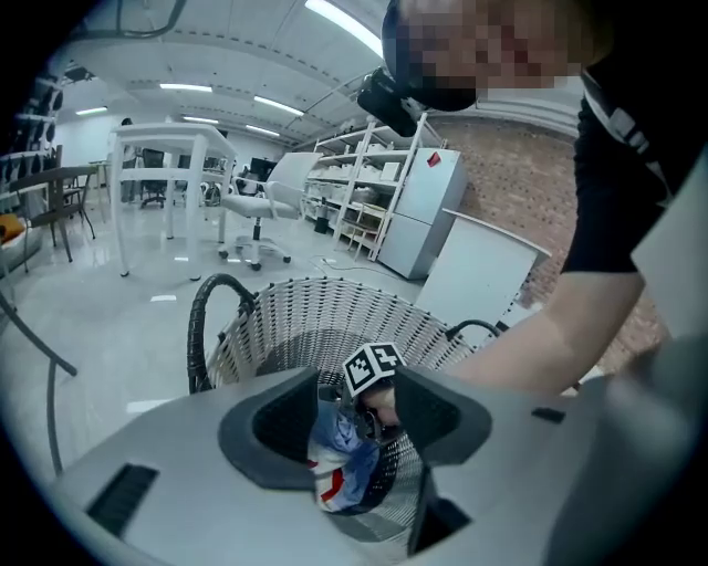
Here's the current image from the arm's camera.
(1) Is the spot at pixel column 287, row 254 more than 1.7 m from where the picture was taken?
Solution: no
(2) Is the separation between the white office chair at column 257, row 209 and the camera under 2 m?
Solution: yes
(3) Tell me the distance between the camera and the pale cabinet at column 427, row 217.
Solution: 1.62 m
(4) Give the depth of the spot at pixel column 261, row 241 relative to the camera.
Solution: 1.19 m
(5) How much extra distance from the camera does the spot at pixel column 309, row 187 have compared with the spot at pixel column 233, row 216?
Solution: 1.49 m
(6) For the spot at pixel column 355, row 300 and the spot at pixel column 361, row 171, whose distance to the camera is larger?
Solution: the spot at pixel column 361, row 171
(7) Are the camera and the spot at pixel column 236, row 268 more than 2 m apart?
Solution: no
